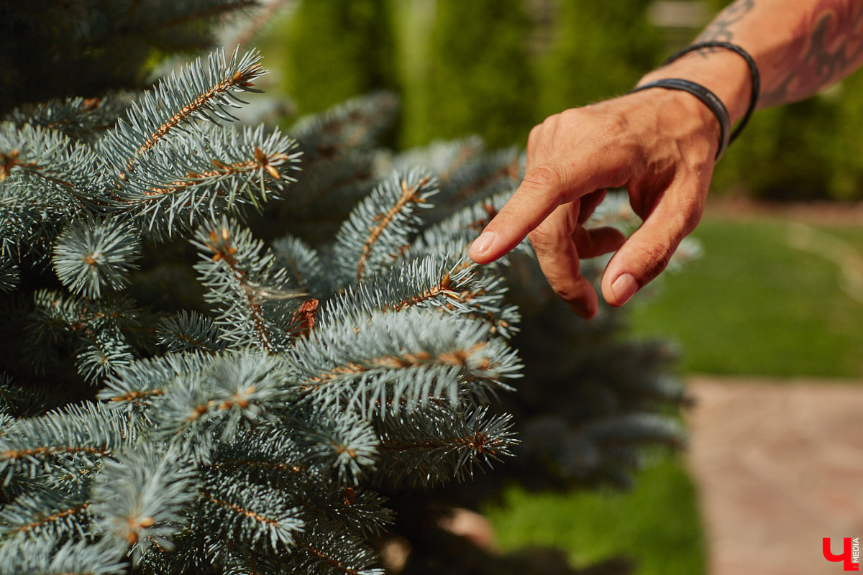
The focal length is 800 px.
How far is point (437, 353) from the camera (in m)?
0.281
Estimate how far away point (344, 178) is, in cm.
50.6
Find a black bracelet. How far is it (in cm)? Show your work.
Position in the image: (751, 72)
Edges: (700, 42), (756, 105)
Apparent size = sqrt((756 - 700)**2 + (105 - 42)**2) = 84 px
True size ~ 5.0 cm
Distance = focal length * true size / apparent size = 800 * 5.0 / 84 = 47.6 cm
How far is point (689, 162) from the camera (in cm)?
41.5
